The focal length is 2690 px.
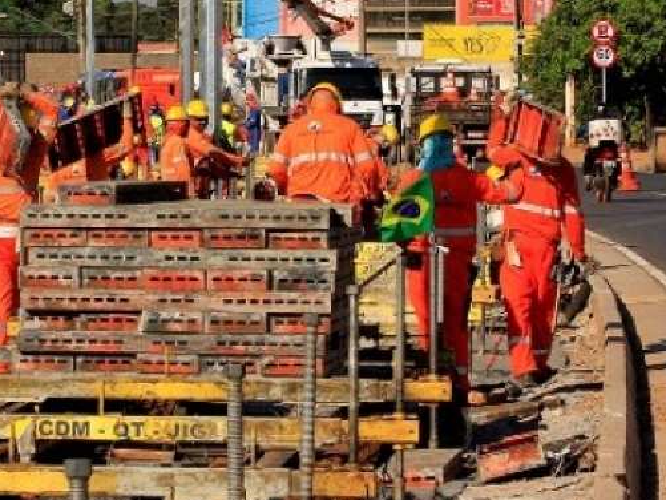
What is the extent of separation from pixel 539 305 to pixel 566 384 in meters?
0.62

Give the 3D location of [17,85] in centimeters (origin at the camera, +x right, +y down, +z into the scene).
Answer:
(-222, -116, 1889)

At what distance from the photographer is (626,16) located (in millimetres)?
76289

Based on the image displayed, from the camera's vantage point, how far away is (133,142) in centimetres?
2528

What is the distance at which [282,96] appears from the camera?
2174 inches

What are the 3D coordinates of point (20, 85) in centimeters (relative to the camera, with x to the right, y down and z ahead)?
(-221, -116, 1889)

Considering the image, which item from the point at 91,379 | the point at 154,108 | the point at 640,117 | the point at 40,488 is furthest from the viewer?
the point at 640,117

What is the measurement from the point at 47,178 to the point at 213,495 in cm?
1407

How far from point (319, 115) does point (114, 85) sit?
40859 millimetres

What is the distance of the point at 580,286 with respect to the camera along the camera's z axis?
2237 centimetres

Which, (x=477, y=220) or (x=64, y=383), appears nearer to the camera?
(x=64, y=383)

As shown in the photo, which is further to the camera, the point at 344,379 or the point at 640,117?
the point at 640,117

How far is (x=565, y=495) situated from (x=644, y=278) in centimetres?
1413

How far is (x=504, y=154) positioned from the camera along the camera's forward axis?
17.1 meters

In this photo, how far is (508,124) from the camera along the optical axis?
17506 mm

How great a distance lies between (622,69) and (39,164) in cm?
5956

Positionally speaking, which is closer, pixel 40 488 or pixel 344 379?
pixel 40 488

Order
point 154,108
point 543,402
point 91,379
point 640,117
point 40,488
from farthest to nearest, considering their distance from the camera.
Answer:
point 640,117, point 154,108, point 543,402, point 91,379, point 40,488

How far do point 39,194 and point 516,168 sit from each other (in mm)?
3645

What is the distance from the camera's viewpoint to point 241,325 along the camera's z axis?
15.0 m

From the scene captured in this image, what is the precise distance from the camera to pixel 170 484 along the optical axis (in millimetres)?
10656

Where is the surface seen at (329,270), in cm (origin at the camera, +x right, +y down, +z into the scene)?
(-2, 11, 1497)

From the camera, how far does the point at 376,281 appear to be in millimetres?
20883
